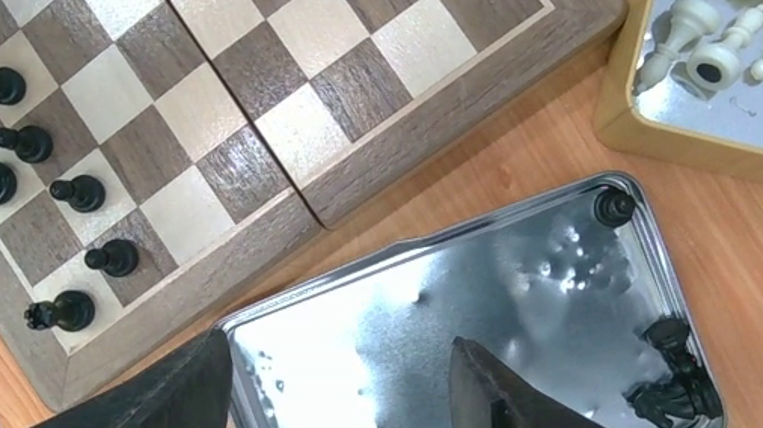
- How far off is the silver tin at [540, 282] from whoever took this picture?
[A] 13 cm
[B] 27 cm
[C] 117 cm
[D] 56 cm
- [B] 27 cm
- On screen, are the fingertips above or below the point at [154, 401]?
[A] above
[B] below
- [A] above
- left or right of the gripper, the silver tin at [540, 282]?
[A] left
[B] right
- [B] right
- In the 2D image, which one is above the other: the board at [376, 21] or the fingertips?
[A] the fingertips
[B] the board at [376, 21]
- [B] the board at [376, 21]
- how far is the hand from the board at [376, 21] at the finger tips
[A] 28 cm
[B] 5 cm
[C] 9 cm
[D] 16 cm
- [D] 16 cm
